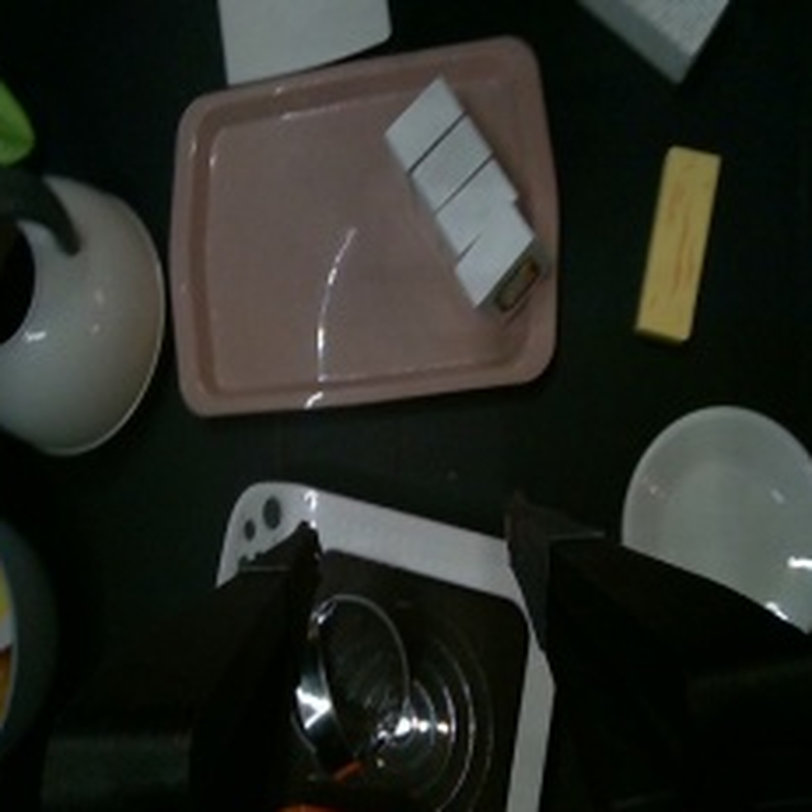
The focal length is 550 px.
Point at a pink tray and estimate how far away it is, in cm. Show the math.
Position in the image: (306, 267)
Opposite edges: (171, 253), (553, 205)
Span in pixels = √((553 − 171)² + (253 − 205)²) = 385 px
Real span ≈ 18.8 cm
Distance from the camera = focal length × real span / span in pixels = 550 × 18.8 / 385 = 26.9 cm
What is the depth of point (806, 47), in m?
0.235
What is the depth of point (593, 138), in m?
0.251
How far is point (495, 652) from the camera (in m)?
0.243
